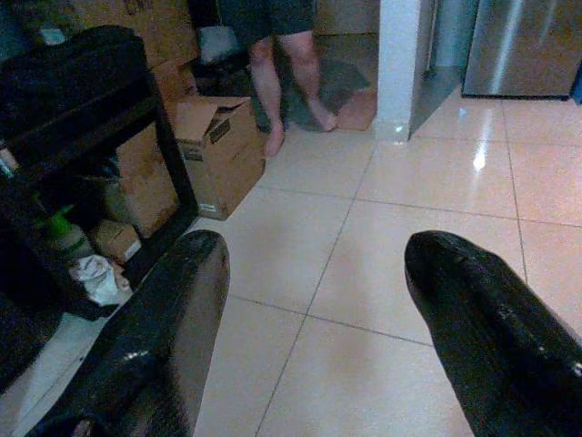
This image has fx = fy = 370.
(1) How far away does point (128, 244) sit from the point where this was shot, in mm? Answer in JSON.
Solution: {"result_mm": 1098}
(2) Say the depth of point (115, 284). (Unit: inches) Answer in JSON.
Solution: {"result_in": 39.1}
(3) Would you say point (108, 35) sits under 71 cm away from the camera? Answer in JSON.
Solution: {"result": false}
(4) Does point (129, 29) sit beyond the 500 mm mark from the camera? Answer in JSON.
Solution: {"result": true}
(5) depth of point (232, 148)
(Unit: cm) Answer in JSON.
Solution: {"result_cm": 127.2}
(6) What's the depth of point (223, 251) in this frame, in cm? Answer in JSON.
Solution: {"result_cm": 9.6}
